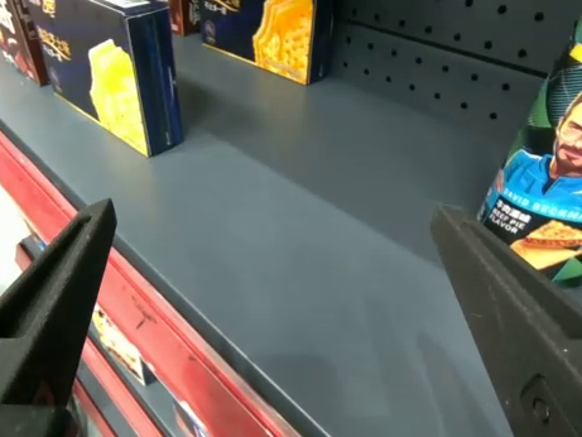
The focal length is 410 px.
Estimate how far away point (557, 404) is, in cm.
7.4
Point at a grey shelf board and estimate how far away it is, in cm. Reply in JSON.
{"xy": [275, 215], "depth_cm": 29.1}
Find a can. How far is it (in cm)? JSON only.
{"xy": [570, 195], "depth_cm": 21.2}
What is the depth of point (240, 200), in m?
0.302
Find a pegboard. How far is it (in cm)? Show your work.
Location: (477, 94)
Edge pixels: (421, 110), (440, 49)
Size in pixels = √((440 − 421)² + (110 − 49)²) = 64 px
Physical size ≈ 5.7 cm
Distance from the camera = focal length × physical size ÷ size in pixels = 410 × 5.7 ÷ 64 = 36.5 cm
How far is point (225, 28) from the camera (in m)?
0.473
